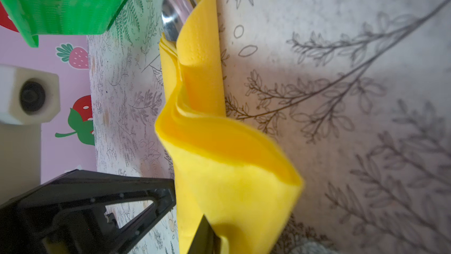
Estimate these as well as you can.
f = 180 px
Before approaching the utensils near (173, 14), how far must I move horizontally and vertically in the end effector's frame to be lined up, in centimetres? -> In the gripper's own frame, pointing the fingers straight at the utensils near (173, 14) calls for a shift of 2.4 cm to the left and 9.0 cm up.
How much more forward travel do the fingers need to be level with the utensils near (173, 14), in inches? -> Close to 1.7 in.
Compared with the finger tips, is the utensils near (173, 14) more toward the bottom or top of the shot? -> The utensils near (173, 14) is nearer the top of the shot than the finger tips.
